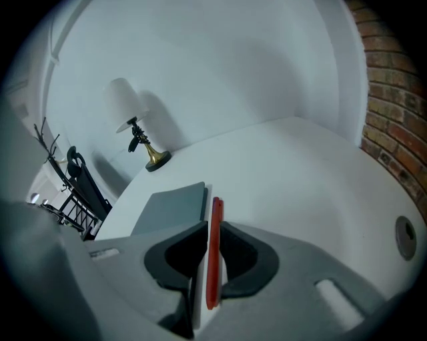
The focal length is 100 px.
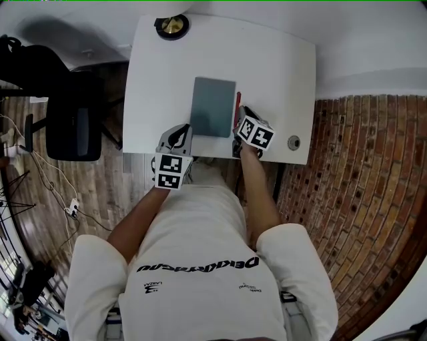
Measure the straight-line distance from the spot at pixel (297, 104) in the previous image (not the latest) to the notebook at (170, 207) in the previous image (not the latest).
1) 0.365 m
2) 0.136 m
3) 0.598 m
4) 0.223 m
3) 0.598 m
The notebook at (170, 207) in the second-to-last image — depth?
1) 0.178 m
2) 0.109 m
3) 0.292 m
1) 0.178 m
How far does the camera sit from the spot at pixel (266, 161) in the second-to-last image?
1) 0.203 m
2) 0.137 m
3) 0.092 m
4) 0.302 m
1) 0.203 m
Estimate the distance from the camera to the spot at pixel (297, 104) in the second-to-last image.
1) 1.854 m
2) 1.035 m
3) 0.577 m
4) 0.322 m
4) 0.322 m
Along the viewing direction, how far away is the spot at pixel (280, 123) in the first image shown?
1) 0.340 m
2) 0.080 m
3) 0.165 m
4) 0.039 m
1) 0.340 m
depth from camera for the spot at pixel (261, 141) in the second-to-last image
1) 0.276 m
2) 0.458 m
1) 0.276 m
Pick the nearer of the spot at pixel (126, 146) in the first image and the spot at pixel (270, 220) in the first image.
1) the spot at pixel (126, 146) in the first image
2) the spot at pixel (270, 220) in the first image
2) the spot at pixel (270, 220) in the first image
